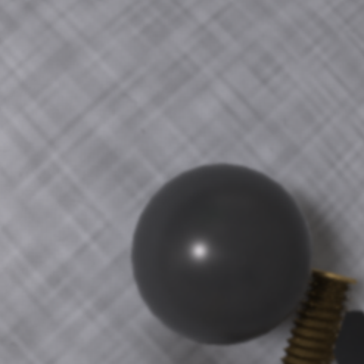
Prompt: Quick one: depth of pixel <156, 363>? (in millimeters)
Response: 170 millimeters

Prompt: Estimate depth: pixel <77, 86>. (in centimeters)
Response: 17.8 centimeters

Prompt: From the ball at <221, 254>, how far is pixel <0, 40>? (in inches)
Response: 4.9 inches

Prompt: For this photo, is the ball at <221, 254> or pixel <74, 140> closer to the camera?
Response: The ball at <221, 254>

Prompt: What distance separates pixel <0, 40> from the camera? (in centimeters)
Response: 17.8 centimeters

